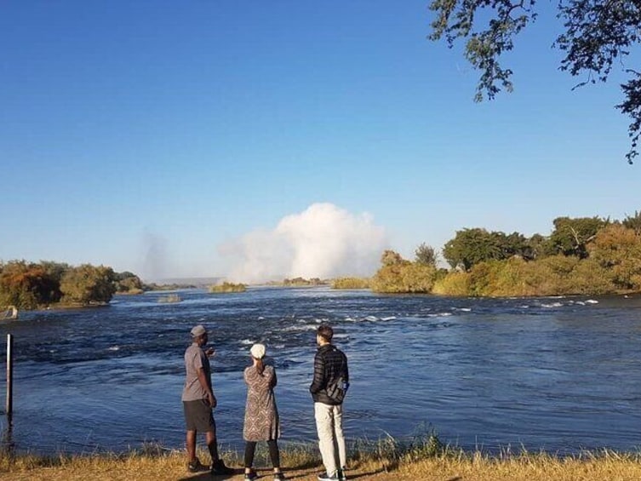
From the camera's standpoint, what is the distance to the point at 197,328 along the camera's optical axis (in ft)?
28.4

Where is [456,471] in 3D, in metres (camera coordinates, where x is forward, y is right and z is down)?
(8.33, 1.80, 3.05)

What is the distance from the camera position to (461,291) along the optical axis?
254 ft

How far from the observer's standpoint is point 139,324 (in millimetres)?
45881

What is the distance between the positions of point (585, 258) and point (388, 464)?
7463cm

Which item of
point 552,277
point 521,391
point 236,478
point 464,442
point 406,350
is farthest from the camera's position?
point 552,277

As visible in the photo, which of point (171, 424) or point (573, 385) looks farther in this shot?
point (573, 385)

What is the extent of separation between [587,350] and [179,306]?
5417 centimetres

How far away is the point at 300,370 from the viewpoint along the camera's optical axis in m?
22.2

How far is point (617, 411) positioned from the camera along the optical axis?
15.1 meters

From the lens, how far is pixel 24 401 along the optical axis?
18.1 meters

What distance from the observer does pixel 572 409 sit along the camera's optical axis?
604 inches

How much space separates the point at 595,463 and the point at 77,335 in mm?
35201

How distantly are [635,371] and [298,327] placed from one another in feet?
71.8

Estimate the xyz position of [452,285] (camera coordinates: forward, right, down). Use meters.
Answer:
(79.51, 16.62, 5.69)

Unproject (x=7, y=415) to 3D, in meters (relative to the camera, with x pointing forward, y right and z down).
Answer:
(15.81, -7.92, 4.43)

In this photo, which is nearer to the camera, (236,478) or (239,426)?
(236,478)

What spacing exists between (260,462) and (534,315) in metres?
36.3

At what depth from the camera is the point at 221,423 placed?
14.6 meters

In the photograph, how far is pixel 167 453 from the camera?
36.2 feet

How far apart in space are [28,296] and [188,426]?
6971cm

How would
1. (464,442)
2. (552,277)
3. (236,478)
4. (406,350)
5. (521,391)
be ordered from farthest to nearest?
(552,277), (406,350), (521,391), (464,442), (236,478)

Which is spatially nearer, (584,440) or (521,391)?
(584,440)
